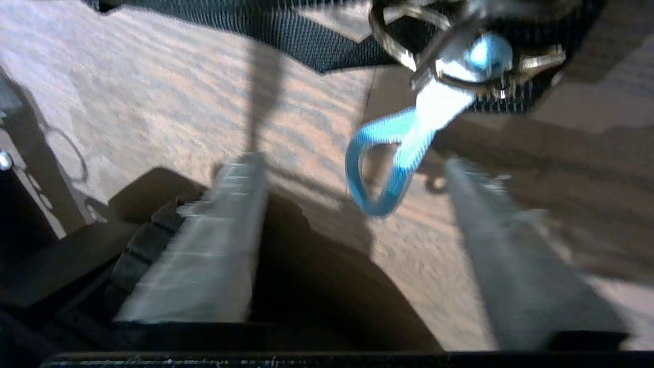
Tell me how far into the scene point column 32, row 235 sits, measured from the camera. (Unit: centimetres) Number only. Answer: 64.1
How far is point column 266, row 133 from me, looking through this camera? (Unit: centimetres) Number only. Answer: 25.8
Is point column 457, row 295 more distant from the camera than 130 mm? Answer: Yep
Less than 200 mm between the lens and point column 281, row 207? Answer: Nope
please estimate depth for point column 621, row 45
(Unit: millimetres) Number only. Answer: 140
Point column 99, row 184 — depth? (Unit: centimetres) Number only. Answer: 43.7
